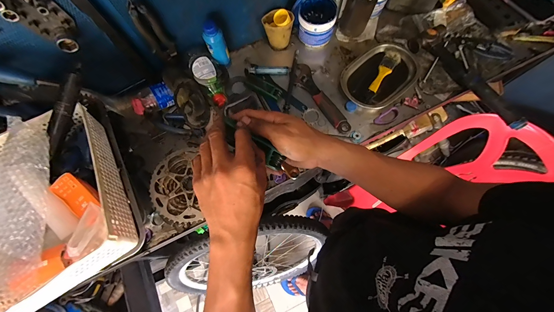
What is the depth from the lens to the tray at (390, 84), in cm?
69.0
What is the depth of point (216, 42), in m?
0.630
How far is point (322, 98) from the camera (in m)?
0.659
